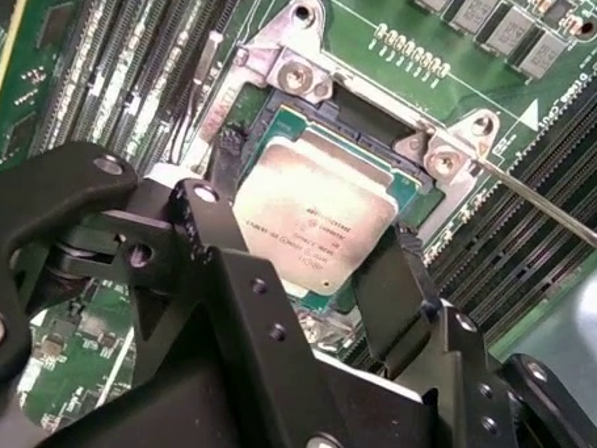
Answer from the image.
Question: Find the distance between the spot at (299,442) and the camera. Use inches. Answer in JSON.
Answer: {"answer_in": 2.4}

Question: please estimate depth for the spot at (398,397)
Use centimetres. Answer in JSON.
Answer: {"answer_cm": 9.0}

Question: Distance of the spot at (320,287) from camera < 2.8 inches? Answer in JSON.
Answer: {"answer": false}

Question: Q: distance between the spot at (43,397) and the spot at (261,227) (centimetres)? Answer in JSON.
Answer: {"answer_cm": 12.0}

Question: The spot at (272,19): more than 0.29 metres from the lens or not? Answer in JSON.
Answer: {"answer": false}

